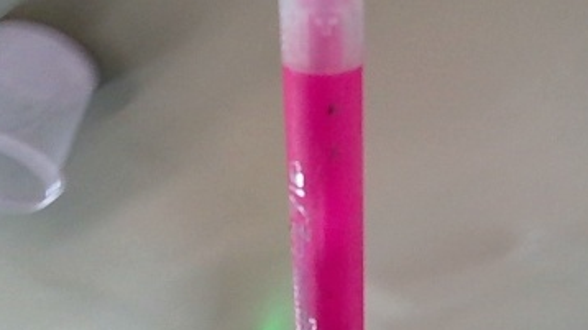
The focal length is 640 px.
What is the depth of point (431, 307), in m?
0.79
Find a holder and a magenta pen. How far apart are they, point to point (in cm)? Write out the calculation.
Holder: pixel (2, 115), depth ≈ 39.9 cm
Magenta pen: pixel (321, 214), depth ≈ 11.9 cm
Gap across the image ≈ 23.3 cm
Depth gap = 39.9 - 11.9 = 28.0 cm
Straight-line distance = √(gap across the image² + depth gap²) = √(23.3² + 28.0²) = 36.4 cm
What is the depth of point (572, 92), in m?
0.46
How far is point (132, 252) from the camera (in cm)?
70.1
